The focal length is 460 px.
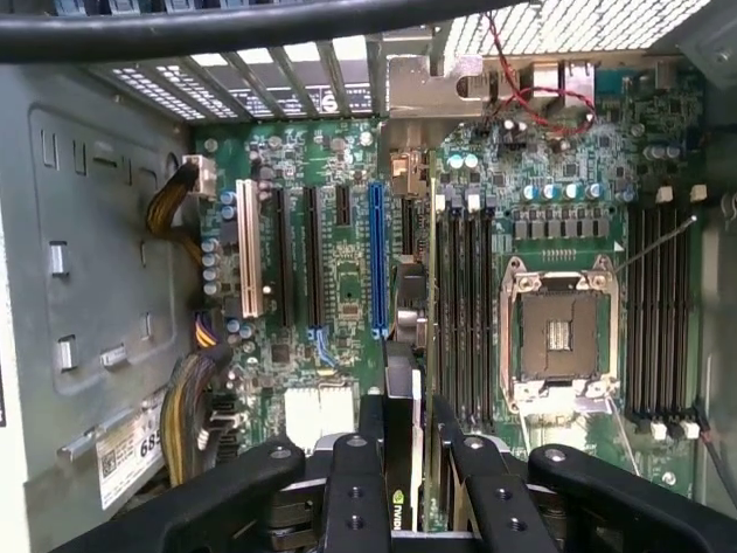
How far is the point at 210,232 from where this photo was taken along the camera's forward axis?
30.1cm

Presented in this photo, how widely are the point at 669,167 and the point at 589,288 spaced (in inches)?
3.53

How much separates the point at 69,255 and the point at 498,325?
0.237m

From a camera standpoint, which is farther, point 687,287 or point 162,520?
point 687,287

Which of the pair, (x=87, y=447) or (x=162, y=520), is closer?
(x=162, y=520)

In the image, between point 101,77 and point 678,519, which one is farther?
point 101,77

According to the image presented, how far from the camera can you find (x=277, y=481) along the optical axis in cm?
9.5

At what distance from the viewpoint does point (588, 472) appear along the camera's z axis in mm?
95

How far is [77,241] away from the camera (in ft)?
0.635

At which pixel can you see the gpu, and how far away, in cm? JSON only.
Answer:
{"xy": [404, 385], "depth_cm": 14.0}

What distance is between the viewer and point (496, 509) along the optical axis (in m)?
0.079

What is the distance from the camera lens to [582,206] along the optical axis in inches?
11.39

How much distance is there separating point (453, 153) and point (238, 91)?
0.437 ft

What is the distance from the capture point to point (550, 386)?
29.4 cm

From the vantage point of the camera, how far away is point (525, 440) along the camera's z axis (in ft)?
0.979

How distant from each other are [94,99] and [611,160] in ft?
0.945

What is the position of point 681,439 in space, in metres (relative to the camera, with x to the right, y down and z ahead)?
(0.205, 0.107, 0.296)

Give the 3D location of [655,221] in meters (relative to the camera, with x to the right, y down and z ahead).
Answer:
(0.180, -0.034, 0.285)
